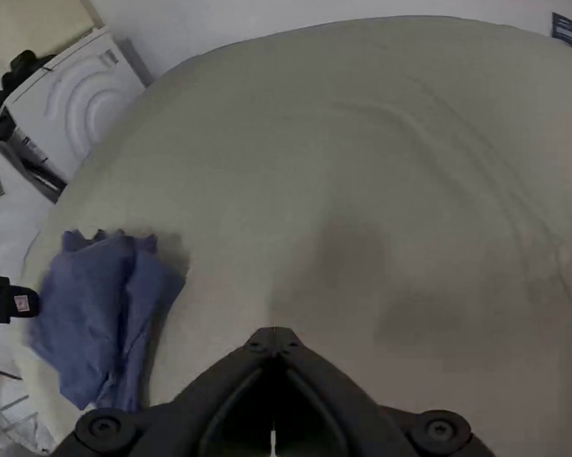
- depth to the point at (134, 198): 30.1 cm
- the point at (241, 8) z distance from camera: 64.3 cm
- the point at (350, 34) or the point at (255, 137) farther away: The point at (350, 34)
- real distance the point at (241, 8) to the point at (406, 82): 78.8 cm
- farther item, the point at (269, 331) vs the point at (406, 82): The point at (406, 82)
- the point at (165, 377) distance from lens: 15.8 cm
